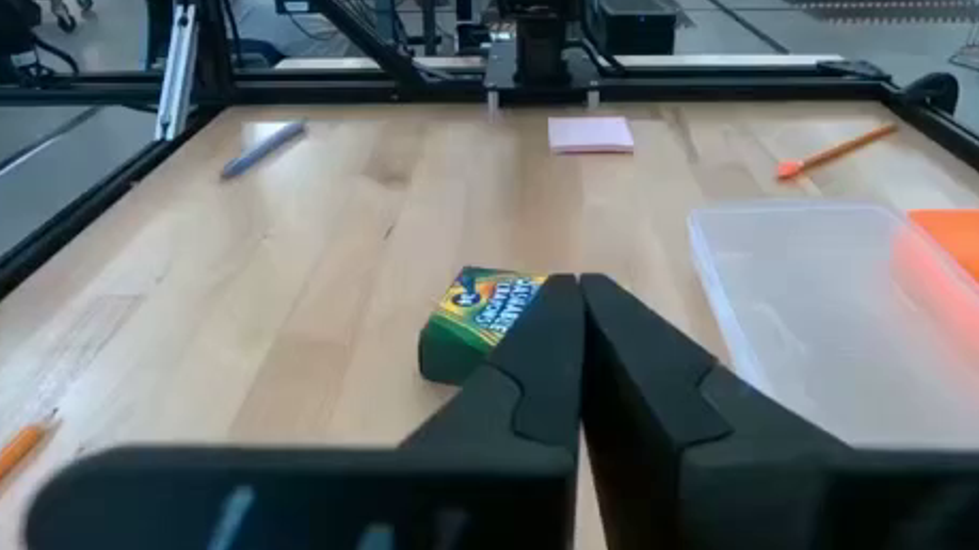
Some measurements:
Operator: Gripper shoves the orange pencil seen at [28, 438] sideways, camera view: which way does it go, left or right?
A) right
B) left
Robot: B)
Operator: Splitting the image down the middle, would the left piece hold more or less of the orange pencil seen at [28, 438] than the right piece?
A) more
B) less
Robot: A)
